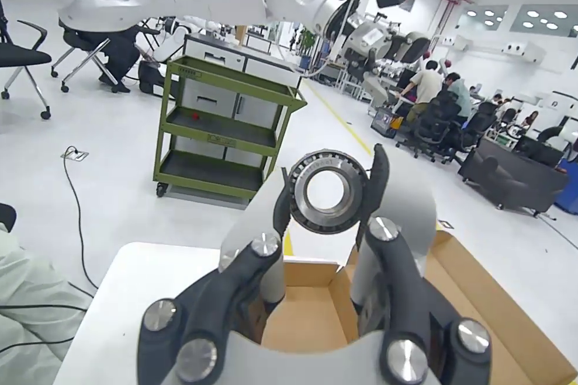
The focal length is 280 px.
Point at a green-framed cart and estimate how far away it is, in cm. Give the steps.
Pixel: (226, 123)
Edges: (218, 196), (238, 71)
Apparent size = sqrt((238 - 218)^2 + (196 - 71)^2) = 127 px
True size ≈ 71.5 cm
Depth = focal length * true size / apparent size = 280 * 71.5 / 127 = 157.6 cm
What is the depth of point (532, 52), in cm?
533.0
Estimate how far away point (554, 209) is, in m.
3.80
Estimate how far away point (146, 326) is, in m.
0.07
